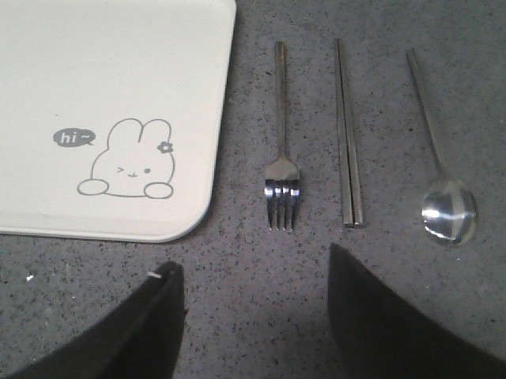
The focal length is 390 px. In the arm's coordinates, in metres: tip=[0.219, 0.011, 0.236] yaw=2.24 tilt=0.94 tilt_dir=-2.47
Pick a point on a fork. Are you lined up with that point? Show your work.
Fork: at (281, 189)
Where the gripper would land, going straight down: (262, 358)
Offset right in the image ≈ 0.017 m
Offset up in the image ≈ 0.108 m
Image right, in the arm's axes = (cos(yaw), sin(yaw)) = (cos(2.24), sin(2.24)) = (-0.620, 0.784)
Image up, in the arm's axes = (-sin(yaw), cos(yaw)) = (-0.784, -0.620)
Move = offset right * image right + offset up * image up = 0.017 * (-0.620, 0.784) + 0.108 * (-0.784, -0.620) = (-0.095, -0.054) m
Target = tip + move = (0.219, 0.011) + (-0.095, -0.054) = (0.124, -0.043) m
Distance to move = sqrt((-0.095)^2 + (-0.054)^2) = 0.109 m
Lined up (within 0.02 m)? 0.109 >= 0.02, so no
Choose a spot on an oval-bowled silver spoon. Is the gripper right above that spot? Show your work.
Oval-bowled silver spoon: at (448, 204)
Where the gripper would land, going straight down: (262, 358)
Offset right in the image ≈ 0.131 m
Offset up in the image ≈ 0.096 m
Image right, in the arm's axes = (cos(yaw), sin(yaw)) = (cos(2.24), sin(2.24)) = (-0.620, 0.784)
Image up, in the arm's axes = (-sin(yaw), cos(yaw)) = (-0.784, -0.620)
Move = offset right * image right + offset up * image up = 0.131 * (-0.620, 0.784) + 0.096 * (-0.784, -0.620) = (-0.156, 0.043) m
Target = tip + move = (0.219, 0.011) + (-0.156, 0.043) = (0.063, 0.054) m
Distance to move = sqrt((-0.156)^2 + 0.043^2) = 0.162 m
Lined up (within 0.02 m)? 0.162 >= 0.02, so no
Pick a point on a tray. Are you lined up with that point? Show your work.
Tray: at (113, 84)
Where the gripper would land, going straight down: (262, 358)
Offset right in the image ≈ -0.120 m
Offset up in the image ≈ 0.213 m
Image right, in the arm's axes = (cos(yaw), sin(yaw)) = (cos(2.24), sin(2.24)) = (-0.620, 0.784)
Image up, in the arm's axes = (-sin(yaw), cos(yaw)) = (-0.784, -0.620)
Move = offset right * image right + offset up * image up = -0.120 * (-0.620, 0.784) + 0.213 * (-0.784, -0.620) = (-0.093, -0.226) m
Target = tip + move = (0.219, 0.011) + (-0.093, -0.226) = (0.126, -0.215) m
Distance to move = sqrt((-0.093)^2 + (-0.226)^2) = 0.244 m
Lined up (within 0.02 m)? 0.244 >= 0.02, so no
